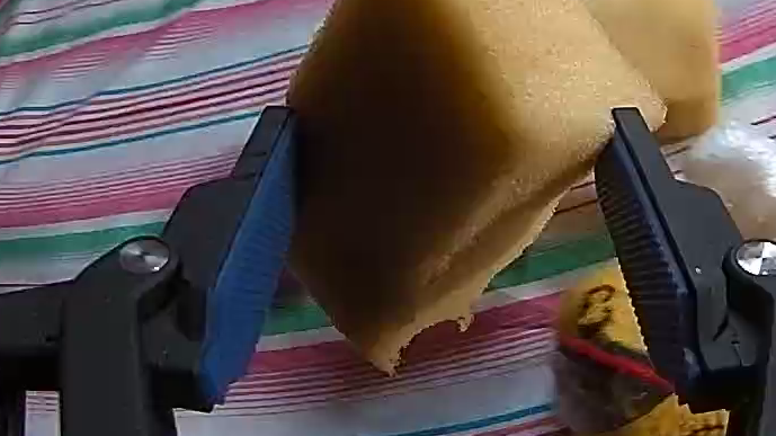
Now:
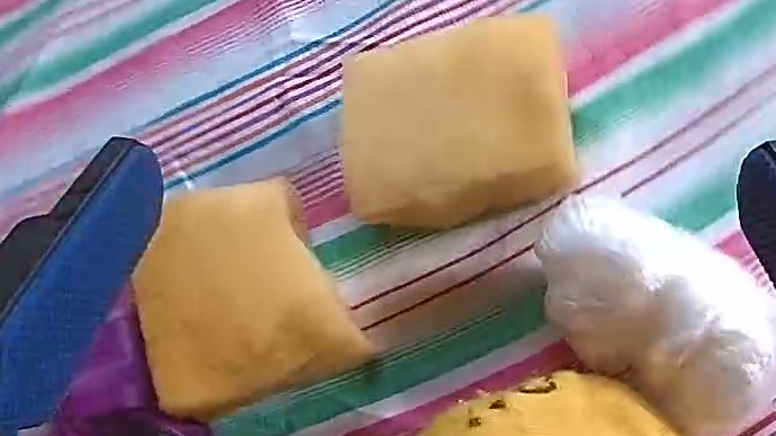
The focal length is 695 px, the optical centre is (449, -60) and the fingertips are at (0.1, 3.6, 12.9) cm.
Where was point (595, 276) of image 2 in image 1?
[730, 183]
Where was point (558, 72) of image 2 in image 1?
[714, 38]
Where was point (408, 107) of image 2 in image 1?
[595, 41]
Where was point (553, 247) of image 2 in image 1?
[699, 157]
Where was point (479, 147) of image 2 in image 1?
[648, 81]
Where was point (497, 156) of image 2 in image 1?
[663, 89]
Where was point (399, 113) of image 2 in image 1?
[587, 44]
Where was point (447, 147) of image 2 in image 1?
[624, 74]
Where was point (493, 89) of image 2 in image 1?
[666, 38]
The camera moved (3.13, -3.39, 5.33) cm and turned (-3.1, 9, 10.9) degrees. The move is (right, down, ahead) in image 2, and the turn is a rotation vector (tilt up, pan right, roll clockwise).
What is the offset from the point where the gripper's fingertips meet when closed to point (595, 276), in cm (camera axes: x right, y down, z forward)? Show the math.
Same point in image 1: (730, 183)
Lens distortion: large, but it mostly cancels out here
Corrected for the turn = (730, 183) rotated by (3.1, -9, -10.9) degrees = (641, 87)
Shift in y = 87 - 276 = -189 px
Pixels from centre = 87 - (-60) = 147 px
Depth = (focal length * move down - pixels from centre * move ahead) / shift = (695 * (-3.39) - 147 * 5.33) / (-189) = (-2356.05 - 783.51) / (-189) = -3139.56 / (-189) = 16.6 cm
Right of the camera ~ 3.9 cm
Down from the camera ~ 8.9 cm
From the fingertips = (right, down, depth) - fingertips = (3.9, 8.9, 16.6) - (0.1, 3.6, 12.9) = (3.8, 5.3, 3.7) cm
Would closing now pinch that exact spot? no
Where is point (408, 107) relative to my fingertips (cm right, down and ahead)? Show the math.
Same point in image 1: (595, 41)
Lens distortion: small
Corrected for the turn = (595, 41) rotated by (3.1, -9, -10.9) degrees = (496, -17)
Shift in y = -17 - 107 = -124 px
Pixels from centre = -17 - (-60) = 43 px
Depth = (focal length * move down - pixels from centre * move ahead) / shift = (695 * (-3.39) - 43 * 5.33) / (-124) = (-2356.05 - 229.19) / (-124) = -2585.24 / (-124) = 20.8 cm
Right of the camera = (x - centre x) * depth / focal length = (408 - 449) * 20.8 / 695 = -1.2 cm
Down from the camera = (y - centre y) * depth / focal length = (107 - (-60)) * 20.8 / 695 = 5.0 cm
From the fingertips = (right, down, depth) - fingertips = (-1.2, 5.0, 20.8) - (0.1, 3.6, 12.9) = (-1.3, 1.4, 7.9) cm
Would closing now pinch that exact spot? no
